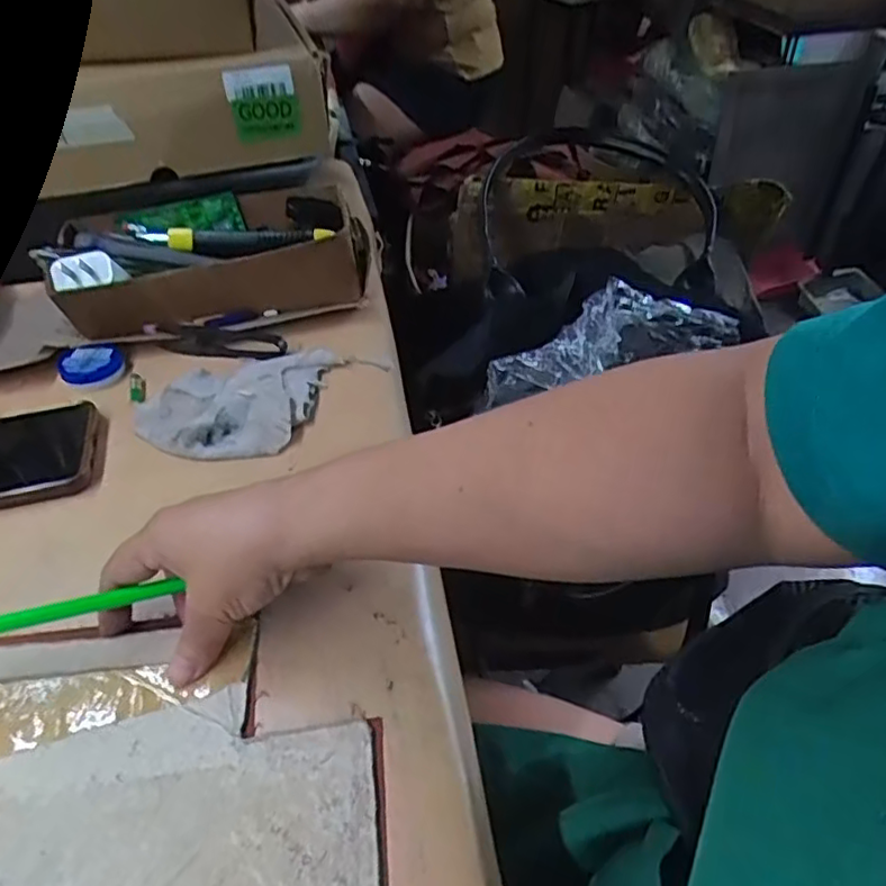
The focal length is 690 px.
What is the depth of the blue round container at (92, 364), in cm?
49.2
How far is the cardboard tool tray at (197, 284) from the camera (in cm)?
53.5
